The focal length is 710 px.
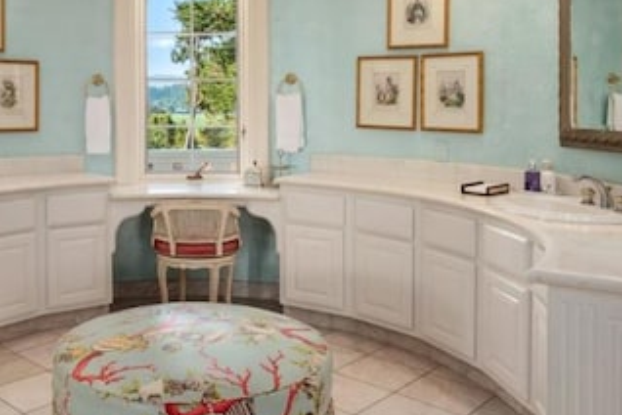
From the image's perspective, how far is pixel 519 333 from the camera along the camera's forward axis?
3.16 metres

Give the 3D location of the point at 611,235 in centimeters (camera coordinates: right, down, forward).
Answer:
(103, 9, 274)

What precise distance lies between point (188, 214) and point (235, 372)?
81.5 inches

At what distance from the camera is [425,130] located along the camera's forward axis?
4476 mm

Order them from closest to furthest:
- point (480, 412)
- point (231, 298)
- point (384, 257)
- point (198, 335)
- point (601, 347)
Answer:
point (601, 347), point (198, 335), point (480, 412), point (384, 257), point (231, 298)

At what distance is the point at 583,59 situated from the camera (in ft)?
11.5

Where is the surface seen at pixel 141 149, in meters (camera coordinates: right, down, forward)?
(-1.16, -0.39, 4.73)

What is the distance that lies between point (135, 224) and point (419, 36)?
2.23 m

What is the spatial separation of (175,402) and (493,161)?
8.57 feet

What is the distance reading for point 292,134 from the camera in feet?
15.7

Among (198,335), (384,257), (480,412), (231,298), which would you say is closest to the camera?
(198,335)

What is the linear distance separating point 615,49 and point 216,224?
224 cm

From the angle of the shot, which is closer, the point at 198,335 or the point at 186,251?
the point at 198,335

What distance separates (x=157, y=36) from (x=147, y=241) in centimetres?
144

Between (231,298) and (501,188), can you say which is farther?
(231,298)

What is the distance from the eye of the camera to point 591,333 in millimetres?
2077

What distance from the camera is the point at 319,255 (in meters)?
4.34

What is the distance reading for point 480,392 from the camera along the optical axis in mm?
3635

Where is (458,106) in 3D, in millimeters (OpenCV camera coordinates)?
(835, -592, 4297)

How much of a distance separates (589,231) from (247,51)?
8.74 feet

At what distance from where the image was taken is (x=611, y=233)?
2.78m

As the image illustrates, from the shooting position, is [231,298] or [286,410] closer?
[286,410]

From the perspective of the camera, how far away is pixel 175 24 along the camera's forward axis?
4.76 meters
